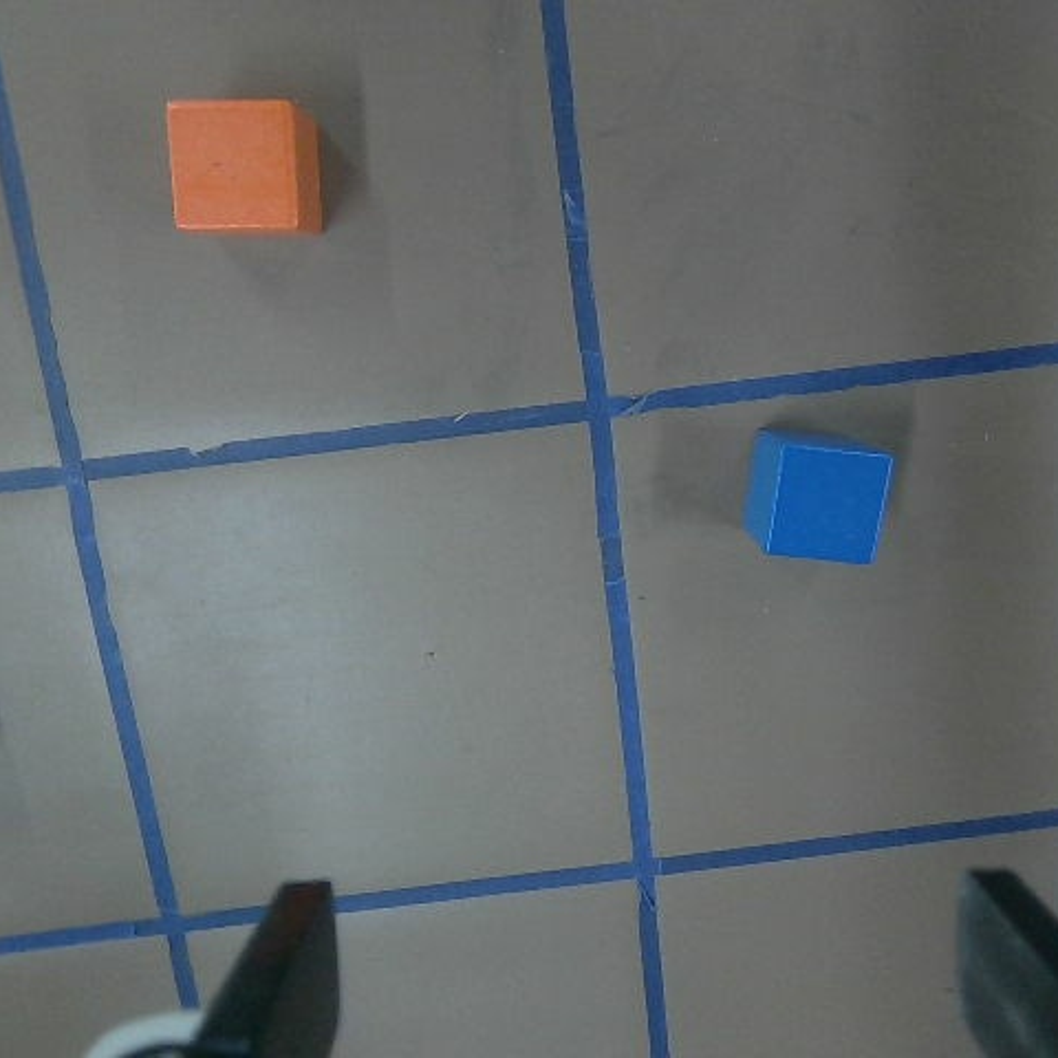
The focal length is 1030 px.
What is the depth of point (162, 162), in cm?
45.3
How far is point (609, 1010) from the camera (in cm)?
55.4
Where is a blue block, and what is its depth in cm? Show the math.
Location: (816, 497)
Edges: (750, 488), (884, 507)
Apparent size = √((884 - 750)² + (507 - 488)²) = 135 px
Real size ≈ 6.0 cm
Distance = focal length × real size / apparent size = 1030 × 6.0 / 135 = 45.8 cm
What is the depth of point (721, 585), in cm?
50.4
